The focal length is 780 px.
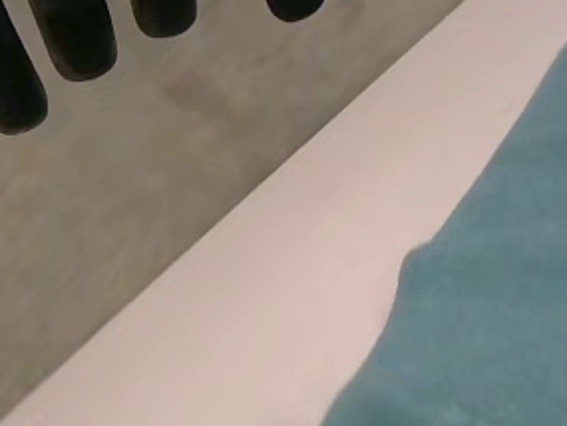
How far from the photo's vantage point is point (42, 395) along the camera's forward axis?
0.647 metres

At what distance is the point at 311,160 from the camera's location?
0.705 metres

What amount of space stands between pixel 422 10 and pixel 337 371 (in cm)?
48.8

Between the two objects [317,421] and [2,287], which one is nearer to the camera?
[317,421]

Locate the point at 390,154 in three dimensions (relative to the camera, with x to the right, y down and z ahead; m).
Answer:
(0.084, -0.045, 0.615)

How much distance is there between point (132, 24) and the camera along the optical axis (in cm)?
67.4

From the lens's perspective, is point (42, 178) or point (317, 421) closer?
point (317, 421)

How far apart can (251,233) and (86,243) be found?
0.483 feet

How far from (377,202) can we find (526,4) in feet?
0.900

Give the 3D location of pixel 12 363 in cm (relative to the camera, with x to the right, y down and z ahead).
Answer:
(-23.0, 12.8, 66.1)

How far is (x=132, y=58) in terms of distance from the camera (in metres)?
0.682

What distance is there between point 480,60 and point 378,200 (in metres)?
0.184

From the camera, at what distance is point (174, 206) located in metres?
0.709

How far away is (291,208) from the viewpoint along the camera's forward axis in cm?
64.6

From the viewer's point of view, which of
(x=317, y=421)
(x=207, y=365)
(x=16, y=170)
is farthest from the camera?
(x=16, y=170)

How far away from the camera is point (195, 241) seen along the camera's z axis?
71.9 centimetres

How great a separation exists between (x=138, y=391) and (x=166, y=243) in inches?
7.57

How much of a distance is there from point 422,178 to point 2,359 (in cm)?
38.1

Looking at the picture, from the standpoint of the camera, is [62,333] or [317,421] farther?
[62,333]

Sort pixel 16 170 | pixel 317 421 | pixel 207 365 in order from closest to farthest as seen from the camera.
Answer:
pixel 317 421 < pixel 207 365 < pixel 16 170

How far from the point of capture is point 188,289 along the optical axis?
0.637 meters

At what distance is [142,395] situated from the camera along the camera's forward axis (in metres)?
0.532

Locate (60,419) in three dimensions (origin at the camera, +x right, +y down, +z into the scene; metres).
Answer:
(-0.169, 0.157, 0.585)
